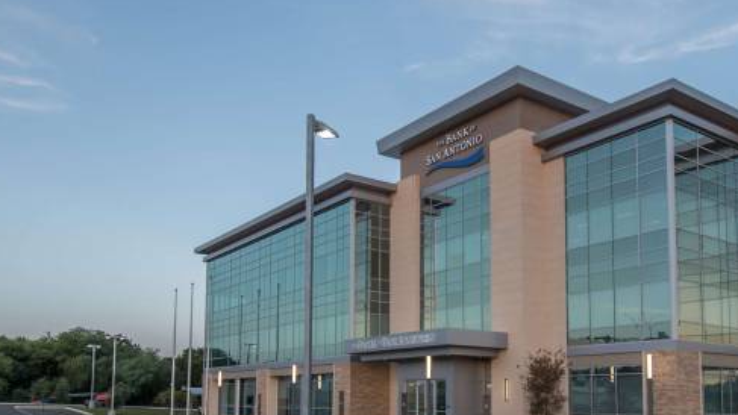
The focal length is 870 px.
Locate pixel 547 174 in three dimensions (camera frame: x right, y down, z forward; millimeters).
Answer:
(8990, -1660, 43001)

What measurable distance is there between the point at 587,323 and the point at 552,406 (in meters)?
4.17

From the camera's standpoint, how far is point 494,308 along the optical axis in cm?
4319

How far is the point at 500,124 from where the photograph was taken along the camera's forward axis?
44.5m

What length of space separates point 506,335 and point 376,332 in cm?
1333

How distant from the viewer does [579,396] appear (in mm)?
38478

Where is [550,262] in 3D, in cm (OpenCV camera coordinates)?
(895, 271, 4192)

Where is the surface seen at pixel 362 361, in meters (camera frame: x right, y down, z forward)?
(-0.30, 9.09, 51.37)

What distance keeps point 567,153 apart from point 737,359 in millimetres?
12723

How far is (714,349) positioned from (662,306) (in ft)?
9.59

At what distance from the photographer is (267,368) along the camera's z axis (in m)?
65.8

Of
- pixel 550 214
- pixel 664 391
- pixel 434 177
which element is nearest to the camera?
pixel 664 391

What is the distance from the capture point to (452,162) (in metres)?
47.8

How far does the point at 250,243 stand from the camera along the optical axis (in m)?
73.3

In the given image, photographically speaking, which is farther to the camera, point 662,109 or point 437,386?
point 437,386

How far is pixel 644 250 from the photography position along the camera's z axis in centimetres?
3683

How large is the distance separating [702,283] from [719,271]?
1.19 metres

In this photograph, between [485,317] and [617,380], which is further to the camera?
[485,317]

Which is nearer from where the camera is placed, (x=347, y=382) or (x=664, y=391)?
(x=664, y=391)

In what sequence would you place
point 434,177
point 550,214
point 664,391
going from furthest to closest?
point 434,177 → point 550,214 → point 664,391

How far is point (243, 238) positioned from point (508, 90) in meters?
36.9

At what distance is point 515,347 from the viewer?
1634 inches

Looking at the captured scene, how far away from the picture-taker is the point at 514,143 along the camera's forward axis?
4298 centimetres
